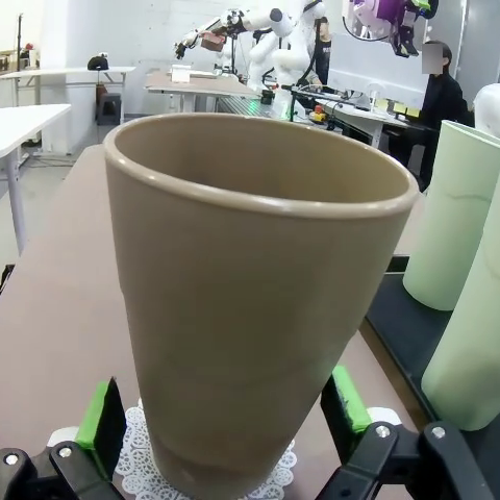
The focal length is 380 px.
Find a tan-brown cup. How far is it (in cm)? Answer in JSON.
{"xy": [257, 228], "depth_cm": 7.1}
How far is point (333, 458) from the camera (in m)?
0.182
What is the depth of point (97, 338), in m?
0.244
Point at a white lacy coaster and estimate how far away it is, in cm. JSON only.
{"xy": [142, 479], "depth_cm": 16.1}
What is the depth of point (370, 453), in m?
0.088
